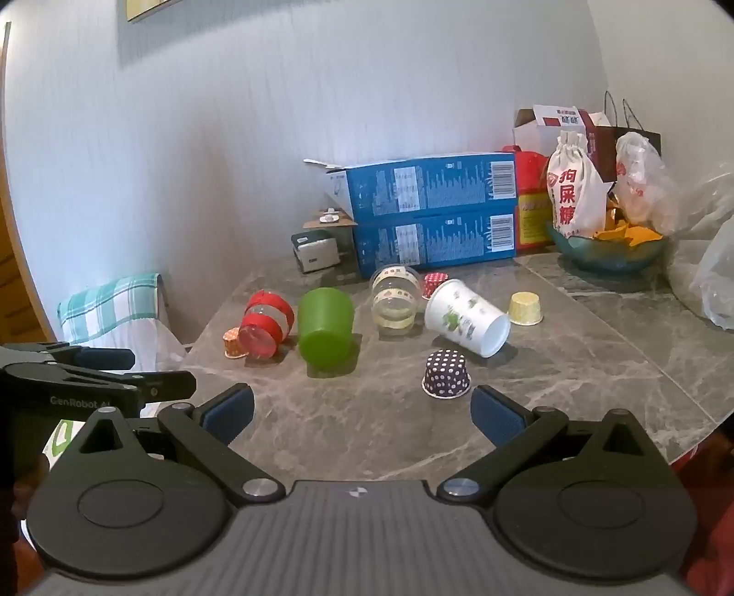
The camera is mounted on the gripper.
(1) If the green plastic cup at pixel (325, 309) and the paper cup at pixel (457, 313) got mixed up and traded places, where would the green plastic cup at pixel (325, 309) sit relative to the paper cup at pixel (457, 313) afterward, left or right?
Solution: right
(2) If we want the green plastic cup at pixel (325, 309) and the paper cup at pixel (457, 313) less likely to touch, which way should the green plastic cup at pixel (325, 309) be nudged sideways in the picture, left or right?
Solution: left
